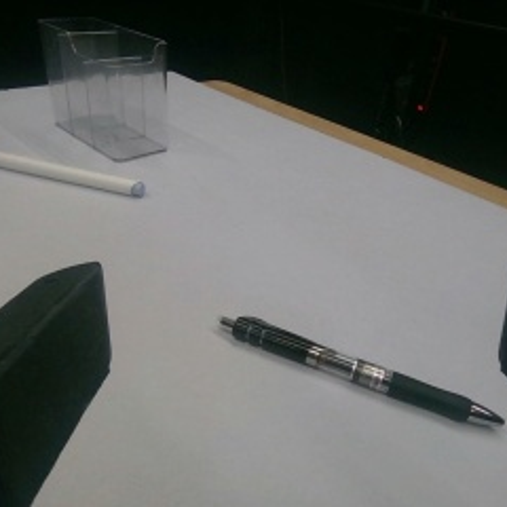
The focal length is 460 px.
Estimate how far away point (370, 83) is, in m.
1.977
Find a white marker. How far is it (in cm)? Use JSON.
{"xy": [70, 174], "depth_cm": 37.5}
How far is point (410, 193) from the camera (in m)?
0.434
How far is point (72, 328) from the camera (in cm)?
7.8
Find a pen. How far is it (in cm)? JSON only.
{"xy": [250, 330], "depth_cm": 24.4}
